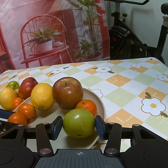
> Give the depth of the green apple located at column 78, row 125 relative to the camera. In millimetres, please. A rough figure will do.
~122 mm
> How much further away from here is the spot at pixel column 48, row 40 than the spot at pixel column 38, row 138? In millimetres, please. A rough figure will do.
~828 mm
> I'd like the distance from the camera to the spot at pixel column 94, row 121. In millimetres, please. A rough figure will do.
~133 mm
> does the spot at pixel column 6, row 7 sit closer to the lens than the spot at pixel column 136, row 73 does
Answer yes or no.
no
